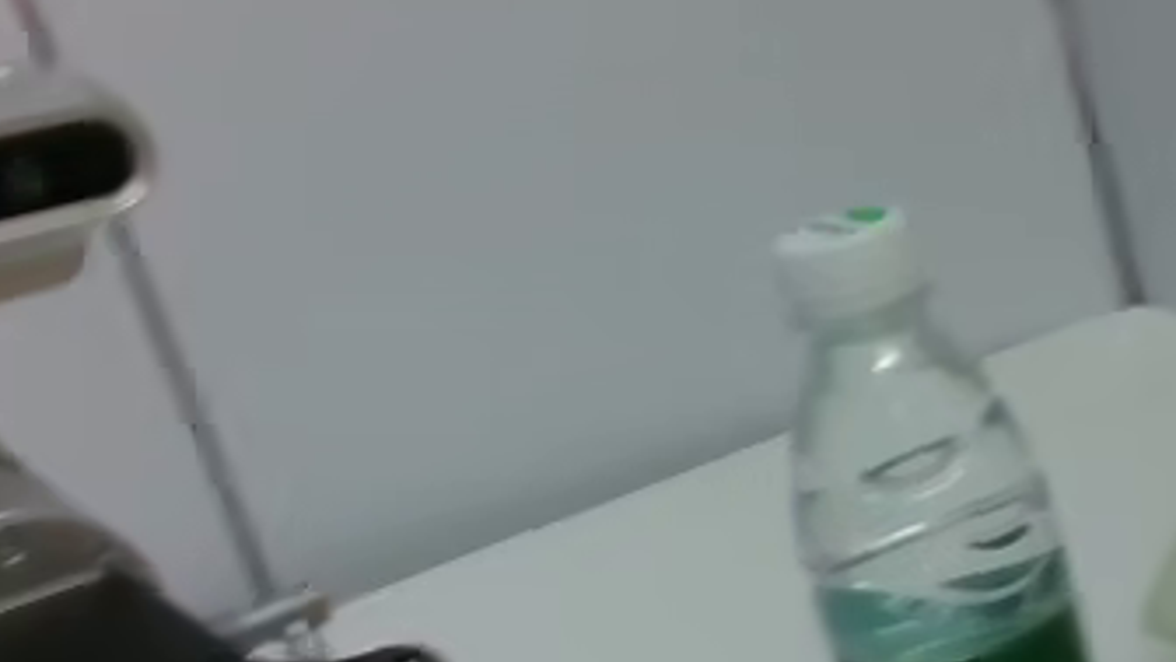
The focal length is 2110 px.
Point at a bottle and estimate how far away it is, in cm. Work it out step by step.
Location: (932, 548)
Edges: (824, 622), (1062, 550)
Apparent span = sqrt((1062 - 824)^2 + (622 - 550)^2) = 249 px
Actual span ≈ 5.6 cm
Distance = focal length * actual span / apparent span = 2110 * 5.6 / 249 = 47.5 cm
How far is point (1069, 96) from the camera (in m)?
0.927
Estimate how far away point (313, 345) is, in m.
0.857
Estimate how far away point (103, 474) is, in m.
0.843
